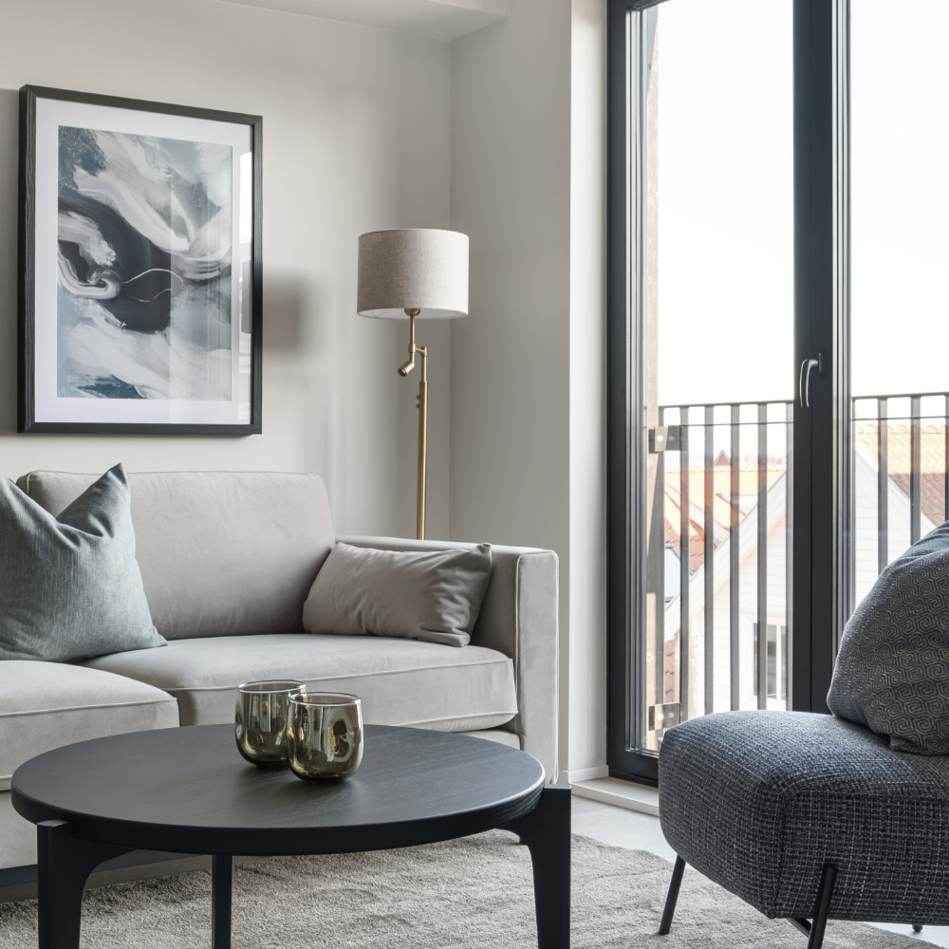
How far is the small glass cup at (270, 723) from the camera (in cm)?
165.1
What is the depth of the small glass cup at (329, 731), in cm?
157.6
